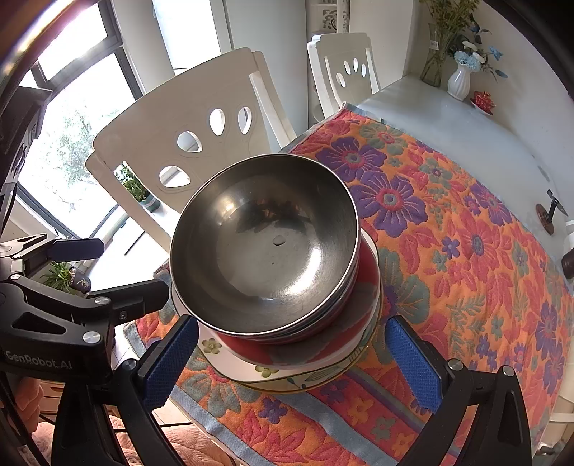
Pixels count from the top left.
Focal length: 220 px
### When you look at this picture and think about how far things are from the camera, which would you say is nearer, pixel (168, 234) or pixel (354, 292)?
Pixel (354, 292).

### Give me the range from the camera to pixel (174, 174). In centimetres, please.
31.4cm.

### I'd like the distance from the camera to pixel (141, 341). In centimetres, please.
21.3cm.

